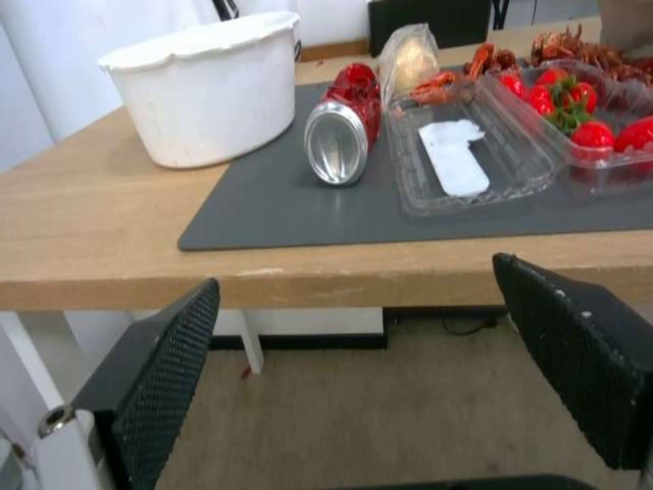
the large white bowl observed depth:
33.1 centimeters
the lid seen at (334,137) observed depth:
27.7 centimeters
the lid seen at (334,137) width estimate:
5.4 centimeters
